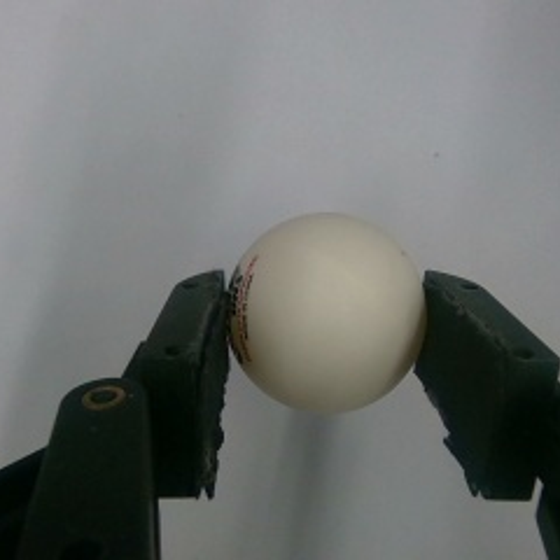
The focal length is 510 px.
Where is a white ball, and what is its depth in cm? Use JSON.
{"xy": [325, 309], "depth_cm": 7.7}
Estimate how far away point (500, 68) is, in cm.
16.6
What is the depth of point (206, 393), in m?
0.07
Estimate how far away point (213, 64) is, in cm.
17.6
